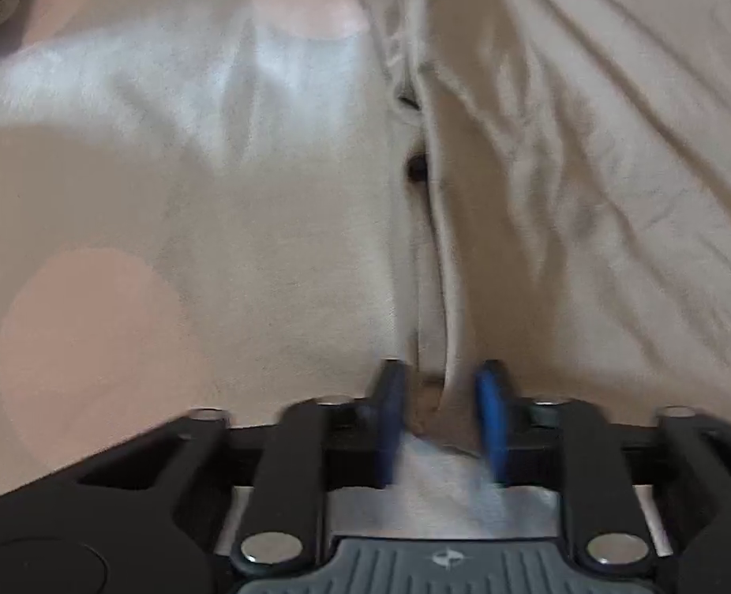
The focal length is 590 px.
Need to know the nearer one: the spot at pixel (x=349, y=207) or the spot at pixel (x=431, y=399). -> spot at pixel (x=431, y=399)
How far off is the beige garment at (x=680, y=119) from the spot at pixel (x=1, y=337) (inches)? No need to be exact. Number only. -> 10
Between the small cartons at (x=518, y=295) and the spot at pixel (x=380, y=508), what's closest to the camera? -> No small cartons in view.
